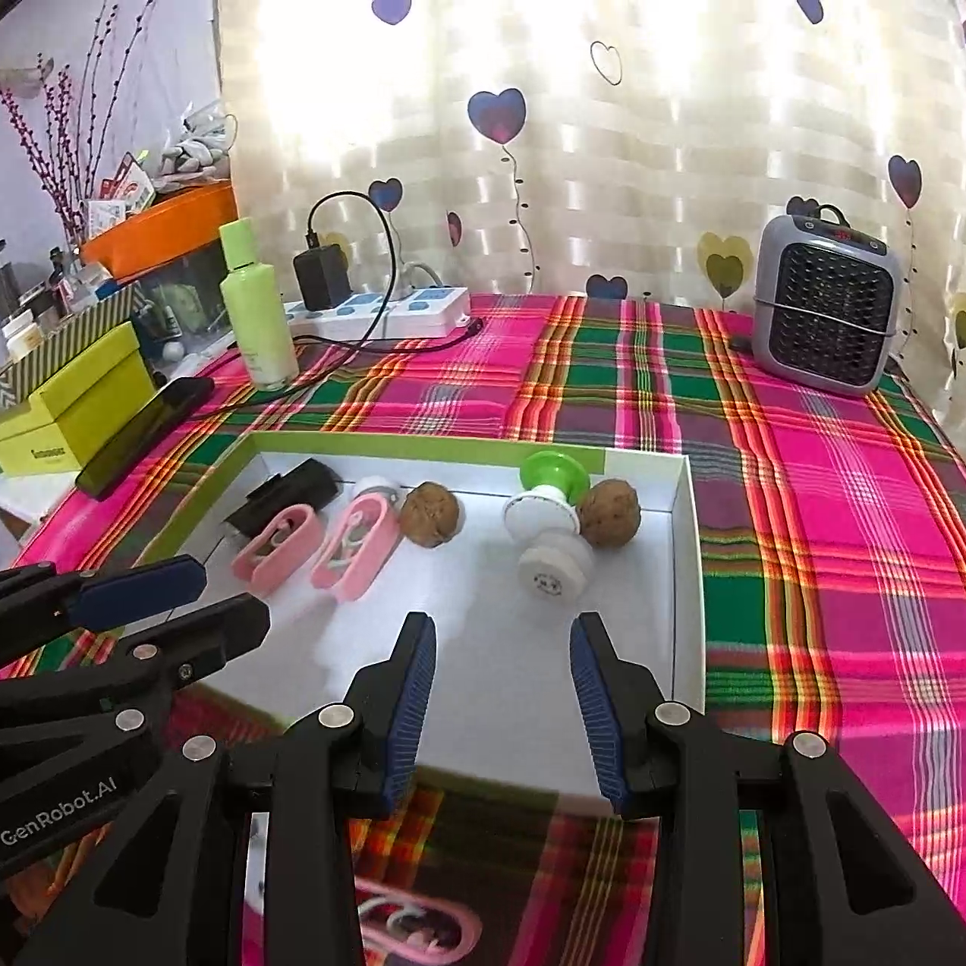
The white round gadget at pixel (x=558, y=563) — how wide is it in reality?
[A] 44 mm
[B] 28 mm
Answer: [B] 28 mm
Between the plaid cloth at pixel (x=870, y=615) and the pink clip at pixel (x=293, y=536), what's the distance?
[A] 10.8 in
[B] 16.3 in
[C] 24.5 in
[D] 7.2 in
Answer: [A] 10.8 in
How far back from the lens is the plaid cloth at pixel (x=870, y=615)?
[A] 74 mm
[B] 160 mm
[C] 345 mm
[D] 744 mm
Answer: [B] 160 mm
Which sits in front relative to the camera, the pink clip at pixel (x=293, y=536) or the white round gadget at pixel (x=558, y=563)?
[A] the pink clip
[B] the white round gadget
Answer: [B] the white round gadget
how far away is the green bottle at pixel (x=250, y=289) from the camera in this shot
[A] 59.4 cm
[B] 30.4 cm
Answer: [B] 30.4 cm
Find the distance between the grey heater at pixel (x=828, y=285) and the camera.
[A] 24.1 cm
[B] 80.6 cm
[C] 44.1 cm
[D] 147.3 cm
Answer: [A] 24.1 cm
